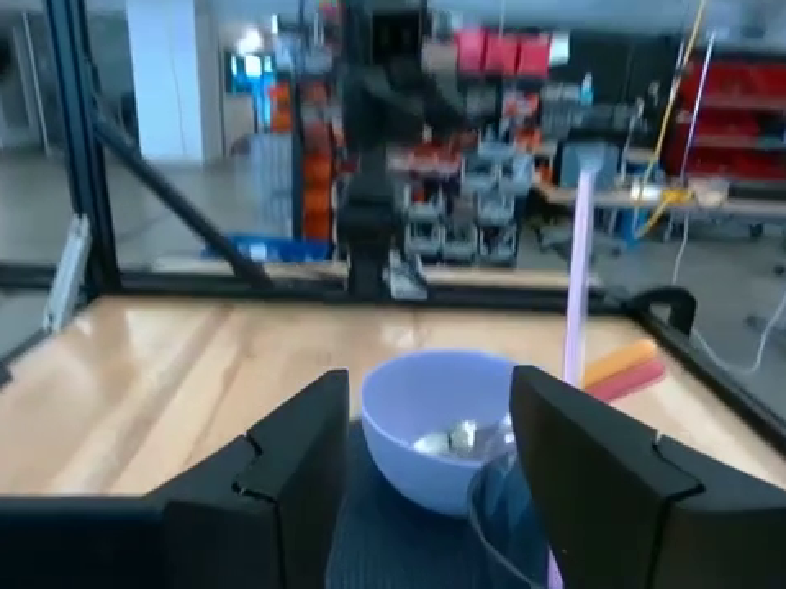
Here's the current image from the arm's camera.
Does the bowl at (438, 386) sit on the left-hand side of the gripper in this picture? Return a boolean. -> false
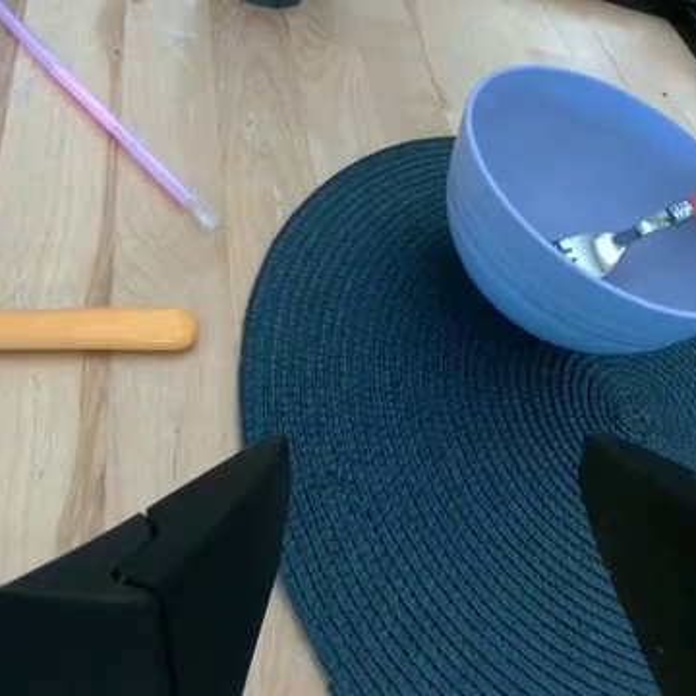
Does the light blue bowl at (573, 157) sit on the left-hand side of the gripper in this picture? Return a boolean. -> false
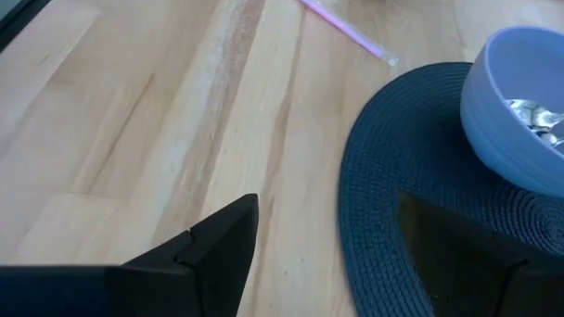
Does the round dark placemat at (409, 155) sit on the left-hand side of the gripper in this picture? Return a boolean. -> false
